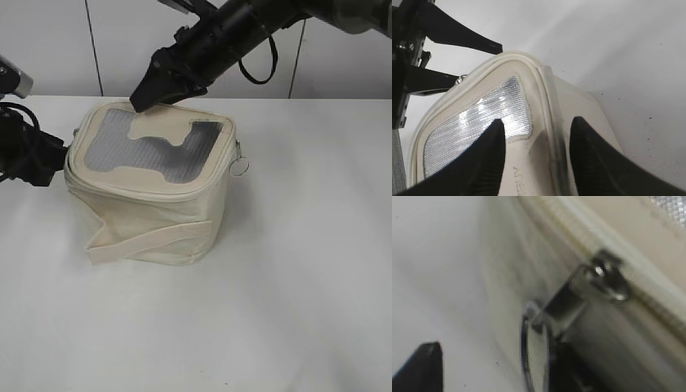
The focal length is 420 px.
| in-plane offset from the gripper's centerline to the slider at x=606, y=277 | Right: 2 centimetres, then up: 4 centimetres. |
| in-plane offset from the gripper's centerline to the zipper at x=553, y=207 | Right: 1 centimetre, then up: 5 centimetres. |
